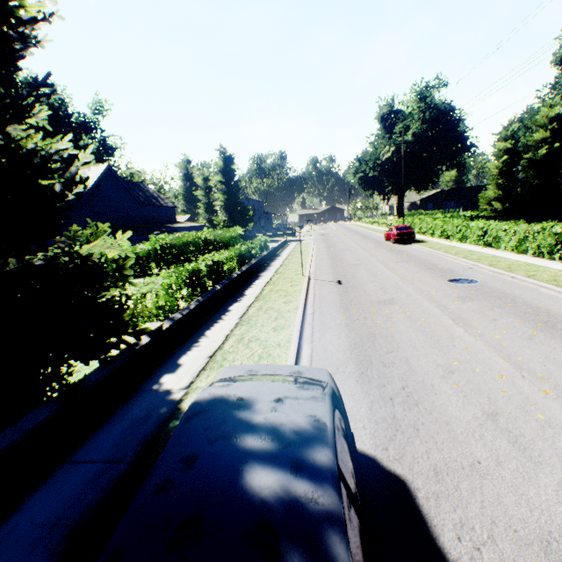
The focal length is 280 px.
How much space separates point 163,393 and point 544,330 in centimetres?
912

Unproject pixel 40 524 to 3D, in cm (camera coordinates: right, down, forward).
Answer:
(-280, 284, 328)

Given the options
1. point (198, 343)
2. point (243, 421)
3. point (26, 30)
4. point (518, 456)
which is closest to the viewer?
point (243, 421)

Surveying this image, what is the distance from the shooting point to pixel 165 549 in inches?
60.3

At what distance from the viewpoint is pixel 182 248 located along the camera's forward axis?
68.8 feet

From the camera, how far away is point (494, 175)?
35562 mm

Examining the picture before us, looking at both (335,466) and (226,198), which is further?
(226,198)

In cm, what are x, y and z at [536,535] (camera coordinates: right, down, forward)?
(257, 255, 282)

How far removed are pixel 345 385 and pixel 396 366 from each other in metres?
1.31

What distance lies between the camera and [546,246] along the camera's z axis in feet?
46.0

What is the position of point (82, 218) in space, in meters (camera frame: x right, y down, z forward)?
(-20.70, -6.54, 29.25)

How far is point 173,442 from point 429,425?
3924 mm

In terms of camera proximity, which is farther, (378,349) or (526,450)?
(378,349)

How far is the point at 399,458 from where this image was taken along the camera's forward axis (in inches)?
151

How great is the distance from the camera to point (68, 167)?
40938mm

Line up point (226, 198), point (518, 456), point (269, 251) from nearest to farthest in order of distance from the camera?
point (518, 456) < point (269, 251) < point (226, 198)

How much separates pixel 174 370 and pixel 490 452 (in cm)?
600

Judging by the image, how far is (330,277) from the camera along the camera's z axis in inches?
601

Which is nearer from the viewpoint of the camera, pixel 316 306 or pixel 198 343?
pixel 198 343

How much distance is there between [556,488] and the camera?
3240 mm

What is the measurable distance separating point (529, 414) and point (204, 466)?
509 cm

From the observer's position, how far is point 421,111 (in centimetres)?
4547

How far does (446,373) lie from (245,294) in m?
8.80
